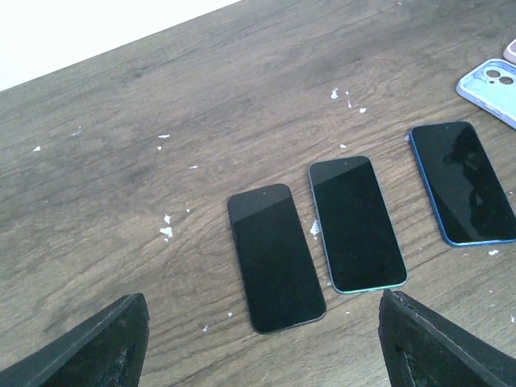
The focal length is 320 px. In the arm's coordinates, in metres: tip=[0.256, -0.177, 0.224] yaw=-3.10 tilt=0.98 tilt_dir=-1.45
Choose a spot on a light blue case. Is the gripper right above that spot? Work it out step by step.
Light blue case: at (488, 88)
Spot straight below the gripper: (291, 360)
Offset right in the picture ≈ 0.264 m
Offset up in the picture ≈ 0.297 m
Picture right, in the arm's axes = (cos(yaw), sin(yaw)) = (cos(-3.10), sin(-3.10)) = (-0.999, -0.042)
Picture up, in the arm's axes = (-sin(yaw), cos(yaw)) = (0.042, -0.999)
Move = offset right × picture right + offset up × picture up = 0.264 × (-0.999, -0.042) + 0.297 × (0.042, -0.999) = (-0.251, -0.308) m
Target = tip + move = (0.256, -0.177) + (-0.251, -0.308) = (0.005, -0.485) m
Distance to move = √((-0.251)² + (-0.308)²) = 0.397 m
Lined up (within 0.02 m)? 0.397 ≥ 0.02, so no
